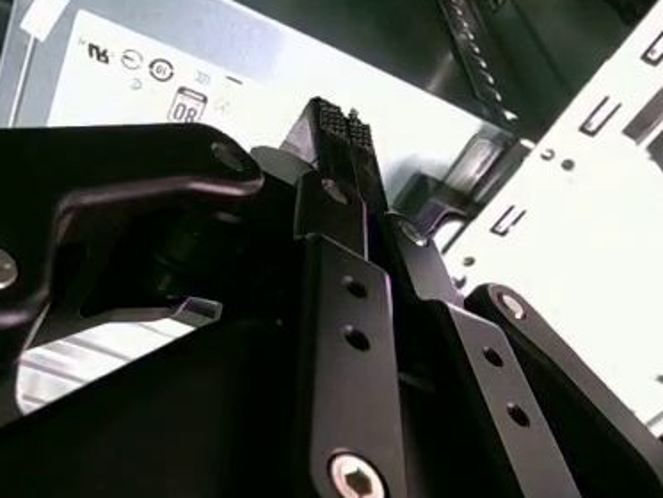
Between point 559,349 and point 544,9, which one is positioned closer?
point 559,349

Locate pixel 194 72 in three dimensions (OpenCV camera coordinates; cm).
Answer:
(-3.7, -4.8, 19.1)

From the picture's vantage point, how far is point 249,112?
0.654 ft

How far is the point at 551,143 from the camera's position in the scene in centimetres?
19.1

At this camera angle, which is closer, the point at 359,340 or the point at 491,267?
the point at 359,340

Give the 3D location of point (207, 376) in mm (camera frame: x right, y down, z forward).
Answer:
(-15, 15, 82)

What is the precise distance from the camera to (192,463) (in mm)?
70

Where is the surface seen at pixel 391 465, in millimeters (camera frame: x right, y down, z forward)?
(6, 23, 74)

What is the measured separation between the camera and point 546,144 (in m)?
0.191

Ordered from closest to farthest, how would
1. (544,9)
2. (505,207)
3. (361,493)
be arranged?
(361,493), (505,207), (544,9)

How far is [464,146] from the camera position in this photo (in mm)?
208

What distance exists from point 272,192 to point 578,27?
0.143 meters

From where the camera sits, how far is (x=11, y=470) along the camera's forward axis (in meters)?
0.060

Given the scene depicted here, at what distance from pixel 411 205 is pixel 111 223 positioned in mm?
129

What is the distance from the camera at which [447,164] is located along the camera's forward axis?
0.212 metres

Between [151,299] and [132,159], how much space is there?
2.3cm

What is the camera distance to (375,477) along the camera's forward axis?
2.78 inches

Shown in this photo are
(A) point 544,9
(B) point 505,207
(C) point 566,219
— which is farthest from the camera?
(C) point 566,219

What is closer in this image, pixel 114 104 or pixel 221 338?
pixel 221 338

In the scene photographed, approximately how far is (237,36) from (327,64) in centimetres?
2.5

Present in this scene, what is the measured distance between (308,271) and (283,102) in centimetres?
10.9

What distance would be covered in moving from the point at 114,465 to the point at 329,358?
0.028 metres

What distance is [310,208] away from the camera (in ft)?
0.389
